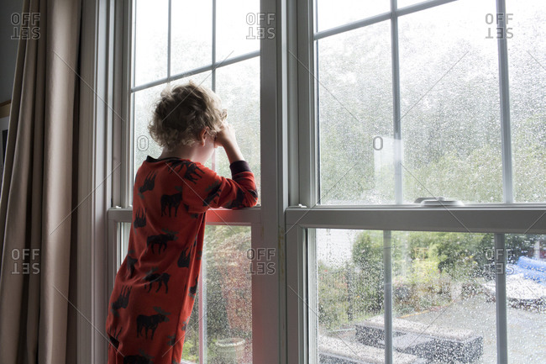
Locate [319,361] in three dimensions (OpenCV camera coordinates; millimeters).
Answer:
(116, 446, 1075)

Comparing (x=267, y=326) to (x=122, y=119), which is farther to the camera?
(x=122, y=119)

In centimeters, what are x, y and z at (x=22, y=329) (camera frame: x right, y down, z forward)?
(-95, 56, 164)

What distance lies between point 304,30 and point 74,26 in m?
1.03

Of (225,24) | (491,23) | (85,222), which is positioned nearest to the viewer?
(491,23)

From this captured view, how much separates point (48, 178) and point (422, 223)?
1302 millimetres

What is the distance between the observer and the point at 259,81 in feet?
4.02

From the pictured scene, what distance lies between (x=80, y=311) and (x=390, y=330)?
117 centimetres

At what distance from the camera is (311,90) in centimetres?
112

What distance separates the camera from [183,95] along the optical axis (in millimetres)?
1135

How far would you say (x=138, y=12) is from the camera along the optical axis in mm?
1637

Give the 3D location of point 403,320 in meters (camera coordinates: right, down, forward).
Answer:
(0.28, 0.30, 0.93)

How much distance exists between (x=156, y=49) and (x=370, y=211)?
1.02 metres

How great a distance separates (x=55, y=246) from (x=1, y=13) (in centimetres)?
155

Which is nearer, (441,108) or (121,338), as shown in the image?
(441,108)

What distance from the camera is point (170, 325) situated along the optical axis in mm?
1099

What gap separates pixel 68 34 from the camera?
1.66m

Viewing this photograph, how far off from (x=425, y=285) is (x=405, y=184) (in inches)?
8.6

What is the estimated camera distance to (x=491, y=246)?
2.69ft

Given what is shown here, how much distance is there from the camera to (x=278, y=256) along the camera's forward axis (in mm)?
1110

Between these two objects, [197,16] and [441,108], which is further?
[197,16]

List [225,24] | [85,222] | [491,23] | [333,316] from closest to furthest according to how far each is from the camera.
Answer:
[491,23] < [333,316] < [225,24] < [85,222]

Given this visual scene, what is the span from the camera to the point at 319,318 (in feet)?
3.50
